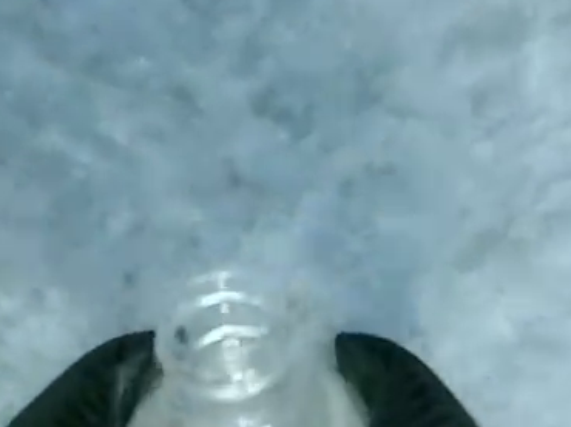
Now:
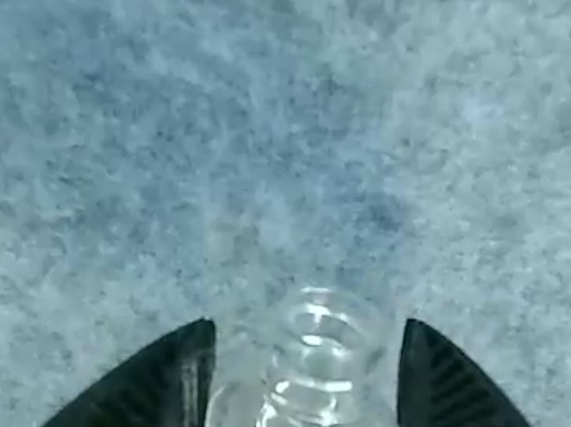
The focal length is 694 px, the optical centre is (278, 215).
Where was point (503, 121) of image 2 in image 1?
[414, 240]
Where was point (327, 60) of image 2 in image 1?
[230, 157]
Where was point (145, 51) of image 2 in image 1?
[38, 123]
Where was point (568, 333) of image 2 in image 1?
out of view
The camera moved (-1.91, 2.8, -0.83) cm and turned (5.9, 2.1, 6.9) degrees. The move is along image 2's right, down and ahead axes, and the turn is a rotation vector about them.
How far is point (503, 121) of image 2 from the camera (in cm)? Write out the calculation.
Match in image 1: (414, 240)
Lens distortion: small
Corrected for the turn = (414, 240) rotated by (-5.9, -2.1, -6.9) degrees = (395, 296)
Parallax in y = 296 - 121 = 175 px
Pixels from centre = 296 - 215 = 81 px
Depth = (focal length * move down - pixels from centre * move ahead) / parallax = (694 * 2.8 - 81 * (-0.83)) / 175 = (1943.2 - (-67.23)) / 175 = 2010.43 / 175 = 11.5 cm
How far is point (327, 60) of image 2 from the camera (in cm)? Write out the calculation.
Match in image 1: (230, 157)
Lens distortion: small
Corrected for the turn = (230, 157) rotated by (-5.9, -2.1, -6.9) degrees = (202, 236)
Parallax in y = 236 - 60 = 176 px
Pixels from centre = 236 - 215 = 21 px
Depth = (focal length * move down - pixels from centre * move ahead) / parallax = (694 * 2.8 - 21 * (-0.83)) / 176 = (1943.2 - (-17.43)) / 176 = 1960.63 / 176 = 11.1 cm
